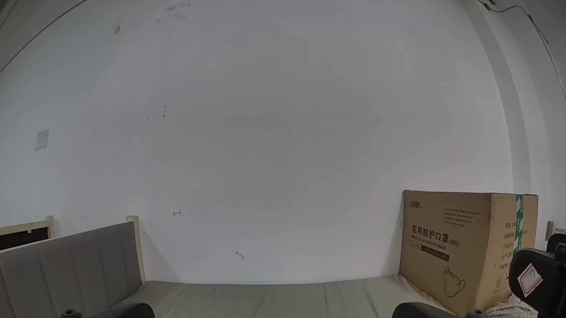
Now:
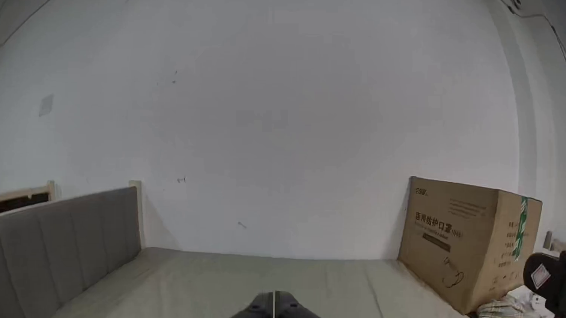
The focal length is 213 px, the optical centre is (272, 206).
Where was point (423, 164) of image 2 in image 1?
[415, 176]
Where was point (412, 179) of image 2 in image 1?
[405, 192]
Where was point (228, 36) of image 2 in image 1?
[213, 69]
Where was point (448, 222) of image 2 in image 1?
[444, 231]
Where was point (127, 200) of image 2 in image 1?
[125, 236]
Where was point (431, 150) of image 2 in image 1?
[421, 161]
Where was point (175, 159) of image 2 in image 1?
[169, 193]
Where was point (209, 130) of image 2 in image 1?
[201, 163]
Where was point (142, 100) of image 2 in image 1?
[134, 136]
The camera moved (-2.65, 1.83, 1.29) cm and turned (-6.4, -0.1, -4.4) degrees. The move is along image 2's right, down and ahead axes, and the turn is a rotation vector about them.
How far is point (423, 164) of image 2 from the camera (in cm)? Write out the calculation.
Match in image 1: (415, 176)
Lens distortion: too large to triangulate
Depth ≈ 104.3 cm
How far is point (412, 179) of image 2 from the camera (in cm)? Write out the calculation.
Match in image 1: (405, 192)
Lens distortion: too large to triangulate
Depth ≈ 106.1 cm
